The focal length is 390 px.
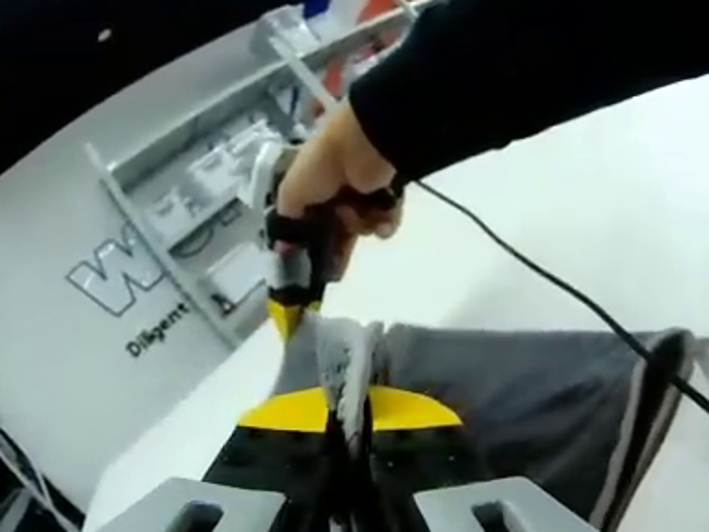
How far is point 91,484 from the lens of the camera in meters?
1.896

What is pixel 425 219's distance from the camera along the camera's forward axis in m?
0.850

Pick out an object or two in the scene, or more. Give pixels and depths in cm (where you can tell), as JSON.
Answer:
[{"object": "white table", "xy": [708, 197]}, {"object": "grey towel", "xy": [524, 403], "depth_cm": 21.8}]

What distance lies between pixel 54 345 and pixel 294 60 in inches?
102.03

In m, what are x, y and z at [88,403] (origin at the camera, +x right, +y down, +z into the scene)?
(-1.744, 0.984, 2.080)

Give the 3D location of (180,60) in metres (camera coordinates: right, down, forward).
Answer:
(-1.481, -1.710, 2.774)

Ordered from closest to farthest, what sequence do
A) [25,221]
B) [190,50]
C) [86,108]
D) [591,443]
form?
[591,443] < [25,221] < [86,108] < [190,50]

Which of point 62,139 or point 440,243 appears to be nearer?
point 440,243

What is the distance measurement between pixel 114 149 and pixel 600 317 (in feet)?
10.042

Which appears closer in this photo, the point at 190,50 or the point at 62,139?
the point at 62,139

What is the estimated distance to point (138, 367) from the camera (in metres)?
2.329

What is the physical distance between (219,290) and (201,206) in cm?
52.8

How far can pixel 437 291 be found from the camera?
51.0 cm

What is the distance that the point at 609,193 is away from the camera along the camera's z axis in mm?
365

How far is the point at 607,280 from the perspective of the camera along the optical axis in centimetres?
27.5

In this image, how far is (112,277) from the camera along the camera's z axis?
2340 mm

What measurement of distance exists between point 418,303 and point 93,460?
2.649 m

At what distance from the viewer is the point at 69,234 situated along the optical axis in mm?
2215
